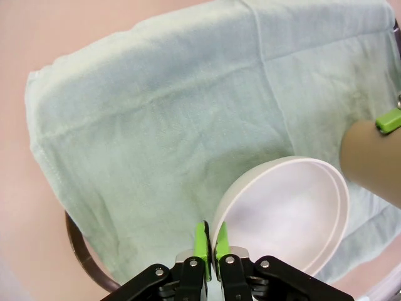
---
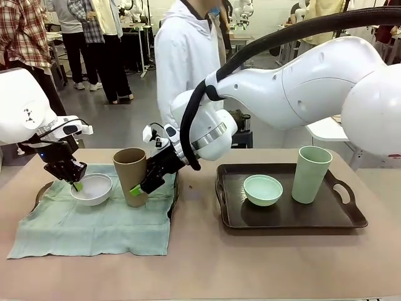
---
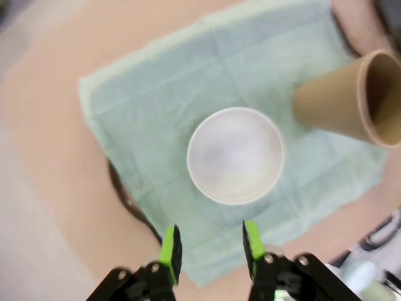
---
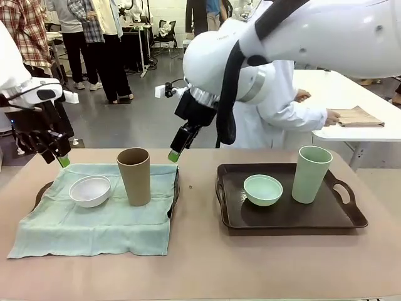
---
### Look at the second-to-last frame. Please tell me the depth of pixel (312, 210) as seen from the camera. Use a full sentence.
The distance from the camera to pixel (312, 210) comes out to 35.0 cm.

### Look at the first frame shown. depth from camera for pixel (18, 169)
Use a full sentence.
In camera coordinates, pixel (18, 169) has a depth of 15.5 cm.

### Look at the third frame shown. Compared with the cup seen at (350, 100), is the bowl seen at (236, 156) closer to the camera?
Nope.

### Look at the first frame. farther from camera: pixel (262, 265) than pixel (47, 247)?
Nope.

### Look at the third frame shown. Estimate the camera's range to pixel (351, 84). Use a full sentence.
Relative to the camera, pixel (351, 84) sits at a depth of 16.2 cm.

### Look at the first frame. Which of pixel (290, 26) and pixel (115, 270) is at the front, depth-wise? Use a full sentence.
Of pixel (290, 26) and pixel (115, 270), nearest the camera position is pixel (290, 26).

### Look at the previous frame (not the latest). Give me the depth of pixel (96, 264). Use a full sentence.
The depth of pixel (96, 264) is 32.6 cm.

